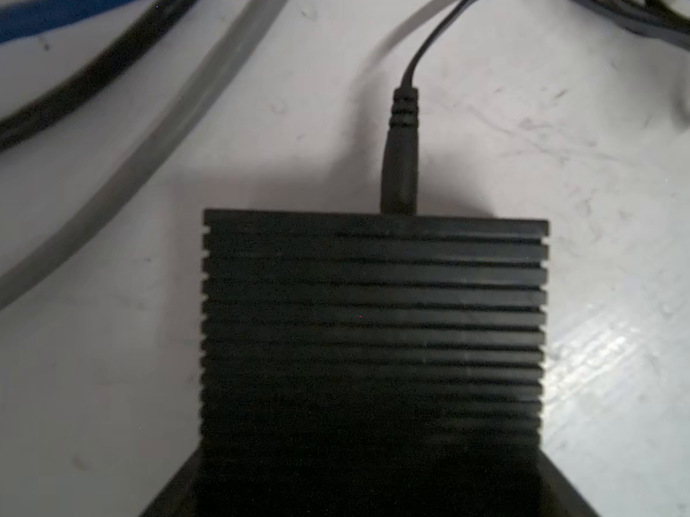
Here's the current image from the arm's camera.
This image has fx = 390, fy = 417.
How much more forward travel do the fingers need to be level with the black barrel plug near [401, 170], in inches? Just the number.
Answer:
0.7
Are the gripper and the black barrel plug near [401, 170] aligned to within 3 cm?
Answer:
nope
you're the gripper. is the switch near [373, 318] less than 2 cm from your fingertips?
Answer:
nope
